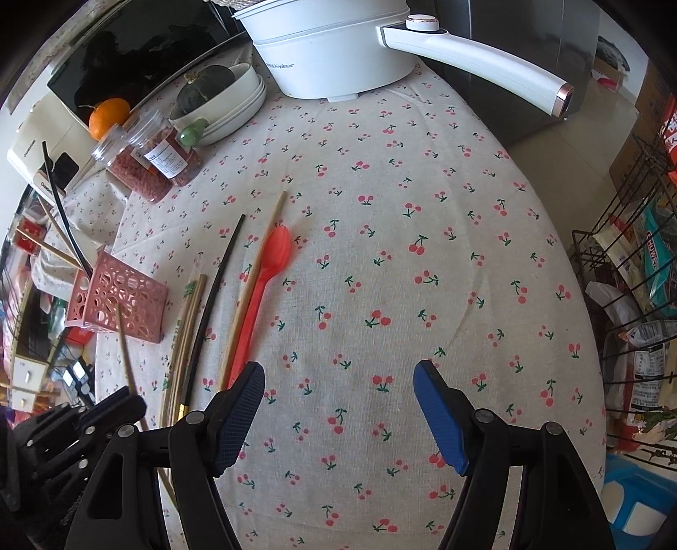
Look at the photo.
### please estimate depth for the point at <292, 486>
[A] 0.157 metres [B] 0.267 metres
[A]

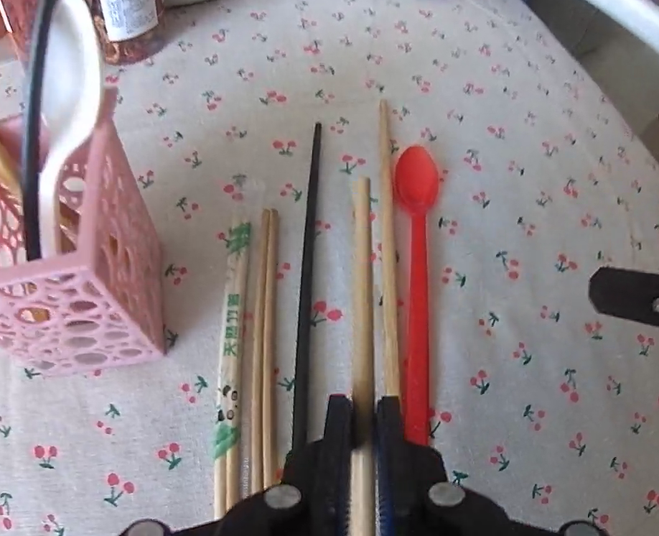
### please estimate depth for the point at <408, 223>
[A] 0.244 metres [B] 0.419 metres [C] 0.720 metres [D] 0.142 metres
[A]

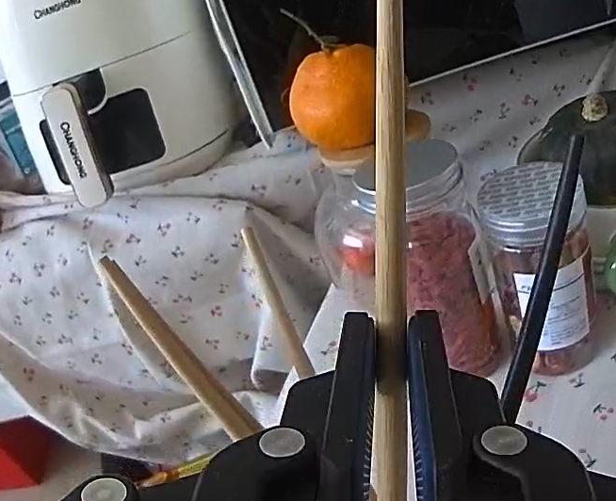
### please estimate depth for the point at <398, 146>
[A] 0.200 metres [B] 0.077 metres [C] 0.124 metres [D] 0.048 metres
[C]

